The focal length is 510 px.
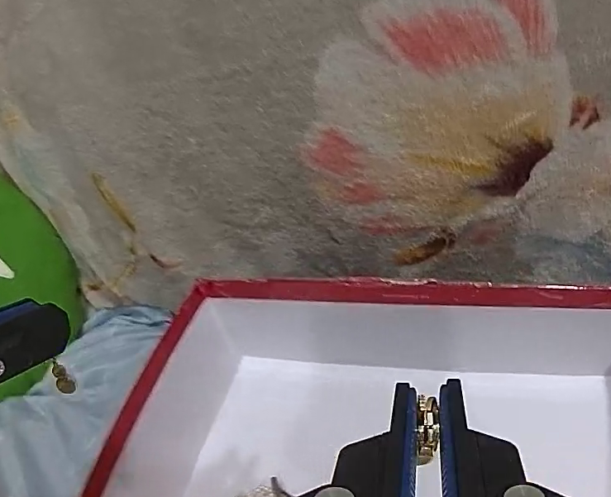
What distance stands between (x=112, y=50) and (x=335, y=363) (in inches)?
11.74

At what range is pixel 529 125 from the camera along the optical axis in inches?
10.67

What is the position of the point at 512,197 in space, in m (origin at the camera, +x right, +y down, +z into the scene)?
(0.132, -0.034, 0.311)

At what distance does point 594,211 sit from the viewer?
0.960 ft

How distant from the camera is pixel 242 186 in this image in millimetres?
396

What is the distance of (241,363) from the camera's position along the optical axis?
43.0 cm

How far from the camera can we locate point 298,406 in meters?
0.38

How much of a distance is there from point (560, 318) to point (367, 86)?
186mm

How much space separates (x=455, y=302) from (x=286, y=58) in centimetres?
18.5

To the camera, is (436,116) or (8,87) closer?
(436,116)

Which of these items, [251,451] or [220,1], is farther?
[251,451]

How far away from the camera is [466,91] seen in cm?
27.0

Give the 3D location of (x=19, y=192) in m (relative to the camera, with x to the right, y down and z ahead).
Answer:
(-0.369, -0.073, 0.576)

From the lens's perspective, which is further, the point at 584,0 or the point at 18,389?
the point at 18,389

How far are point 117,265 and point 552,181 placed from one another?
0.45 m

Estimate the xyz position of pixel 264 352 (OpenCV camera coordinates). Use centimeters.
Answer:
(-3.5, 8.5, 41.9)

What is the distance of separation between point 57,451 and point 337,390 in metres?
0.29

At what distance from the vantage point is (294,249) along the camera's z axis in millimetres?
429

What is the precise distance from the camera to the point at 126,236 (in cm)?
50.1

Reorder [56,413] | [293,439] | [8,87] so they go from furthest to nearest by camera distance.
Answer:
[56,413], [8,87], [293,439]

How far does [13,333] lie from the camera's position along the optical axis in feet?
0.50

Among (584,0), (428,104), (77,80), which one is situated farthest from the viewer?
(77,80)

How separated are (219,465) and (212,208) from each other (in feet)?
0.67
